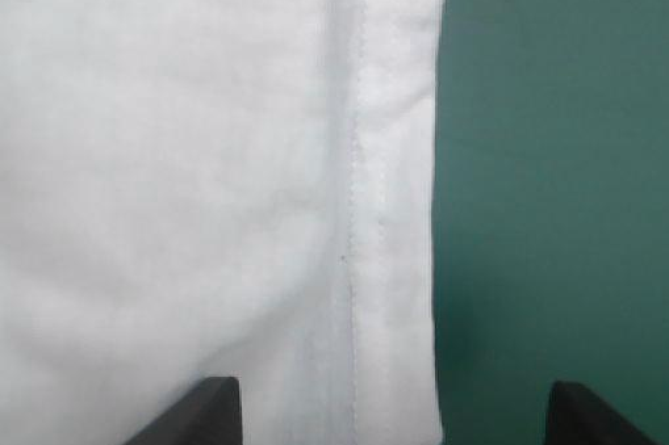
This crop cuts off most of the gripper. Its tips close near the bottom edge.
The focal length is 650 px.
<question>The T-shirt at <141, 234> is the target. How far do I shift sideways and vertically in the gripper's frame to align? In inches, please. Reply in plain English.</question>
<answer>In the gripper's frame, pointing the fingers straight at the T-shirt at <141, 234> calls for a shift of 1.8 inches to the left and 1.4 inches up.</answer>
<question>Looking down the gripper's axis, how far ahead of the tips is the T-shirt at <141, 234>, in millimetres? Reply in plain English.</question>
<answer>The gripper's remaining advance to be level with the T-shirt at <141, 234> is 10 millimetres.</answer>
